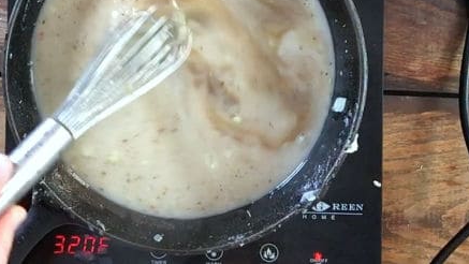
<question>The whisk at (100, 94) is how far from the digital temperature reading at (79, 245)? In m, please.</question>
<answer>0.123 m</answer>
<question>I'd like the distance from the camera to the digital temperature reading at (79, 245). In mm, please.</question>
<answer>843 mm</answer>
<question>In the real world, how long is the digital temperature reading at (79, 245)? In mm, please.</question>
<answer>42 mm</answer>
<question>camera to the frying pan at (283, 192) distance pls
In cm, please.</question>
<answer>82.9 cm</answer>
